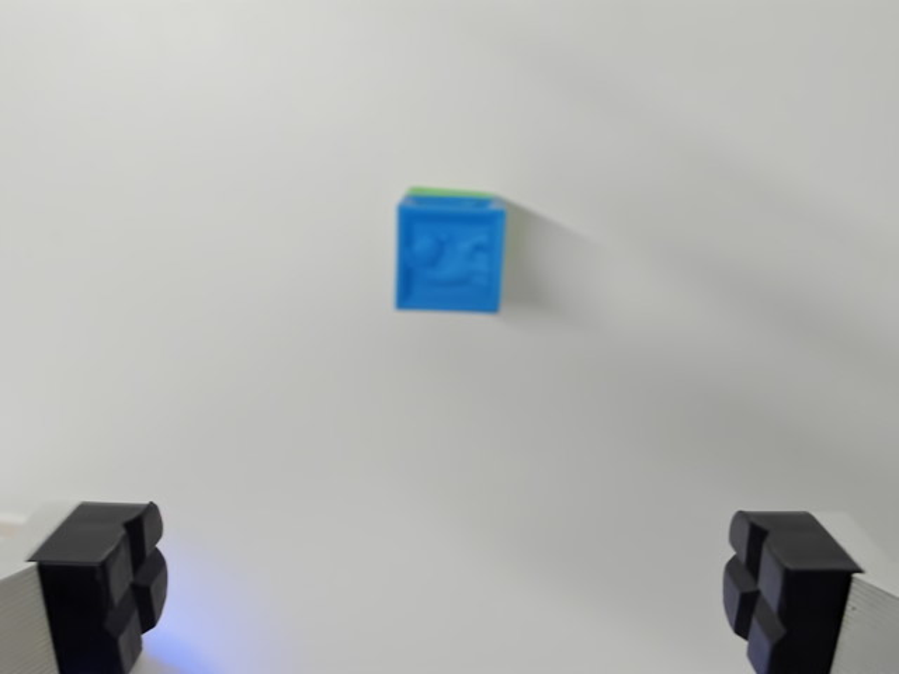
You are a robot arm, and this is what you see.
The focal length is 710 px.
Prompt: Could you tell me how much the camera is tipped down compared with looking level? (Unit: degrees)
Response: 75

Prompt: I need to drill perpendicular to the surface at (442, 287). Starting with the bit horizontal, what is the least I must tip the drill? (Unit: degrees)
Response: 83

